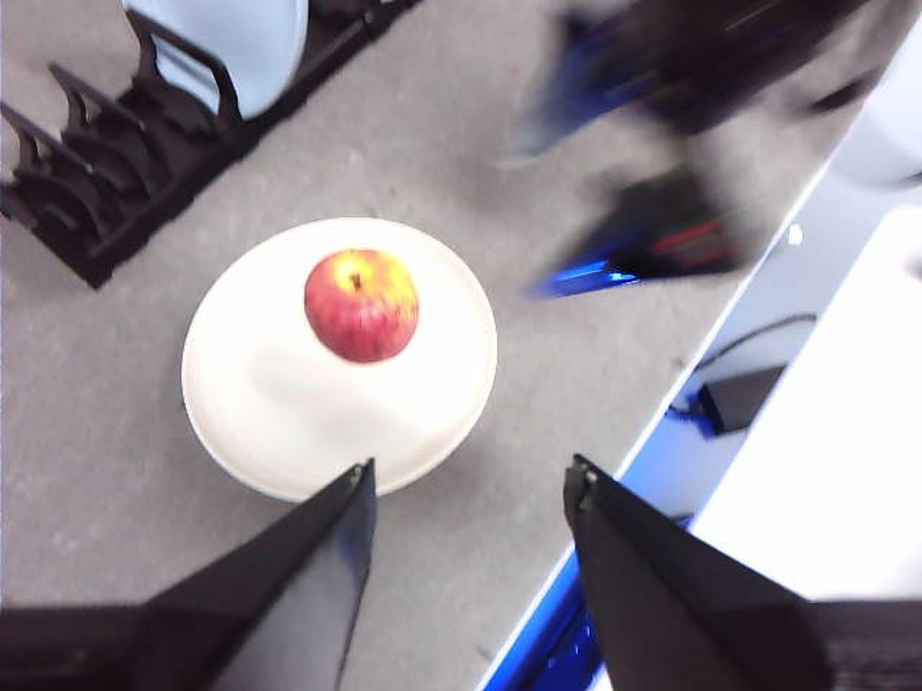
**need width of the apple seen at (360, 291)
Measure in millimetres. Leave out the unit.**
66

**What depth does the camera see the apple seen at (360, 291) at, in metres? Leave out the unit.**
0.363

